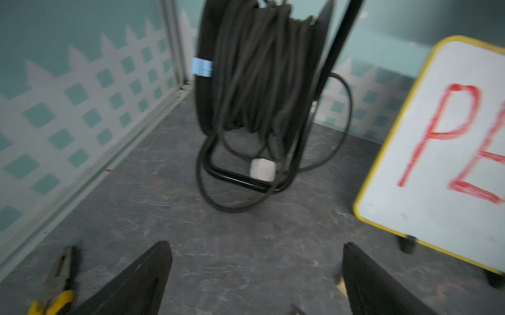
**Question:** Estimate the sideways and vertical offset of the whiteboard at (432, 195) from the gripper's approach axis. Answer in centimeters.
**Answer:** right: 28.3, down: 9.6

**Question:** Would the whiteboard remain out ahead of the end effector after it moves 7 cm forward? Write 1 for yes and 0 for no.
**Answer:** 1

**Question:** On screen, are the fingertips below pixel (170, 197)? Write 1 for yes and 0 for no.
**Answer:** 1

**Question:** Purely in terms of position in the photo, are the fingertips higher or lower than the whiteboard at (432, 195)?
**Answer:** lower

